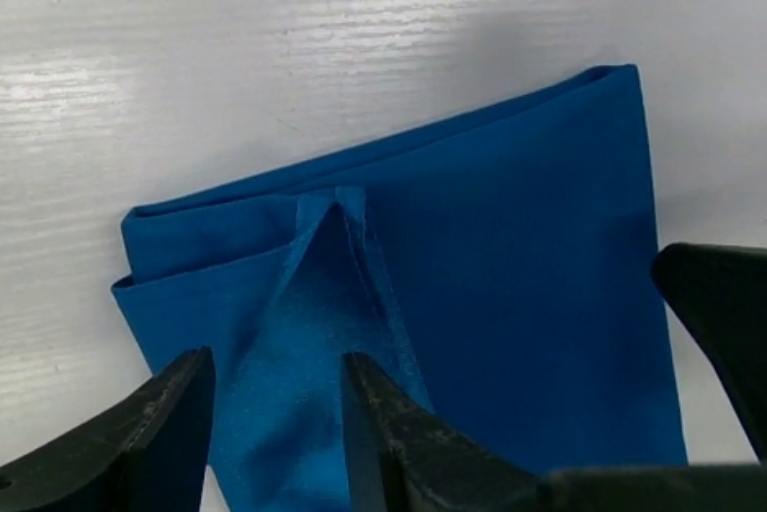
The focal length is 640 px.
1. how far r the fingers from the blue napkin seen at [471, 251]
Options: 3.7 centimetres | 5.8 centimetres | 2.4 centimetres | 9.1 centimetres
9.1 centimetres
